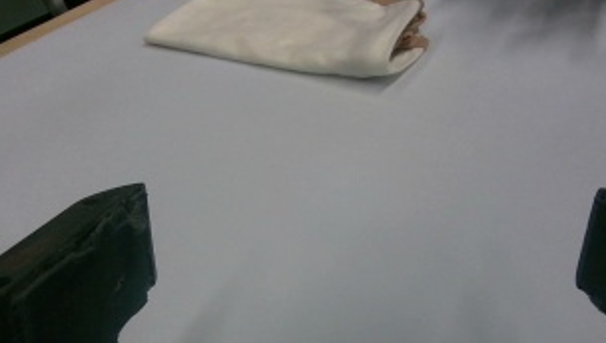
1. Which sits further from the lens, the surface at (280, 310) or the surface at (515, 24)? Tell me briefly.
The surface at (515, 24), by depth.
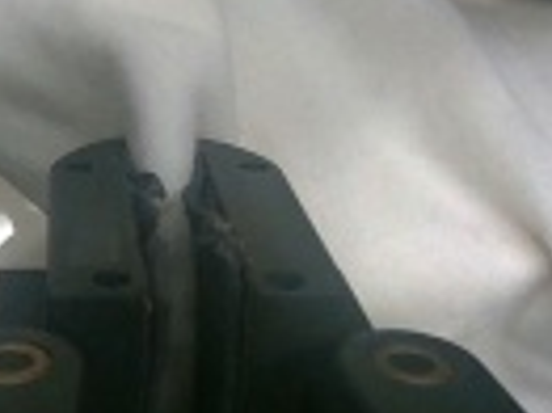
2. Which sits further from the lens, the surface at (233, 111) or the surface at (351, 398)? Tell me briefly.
The surface at (233, 111), by depth.
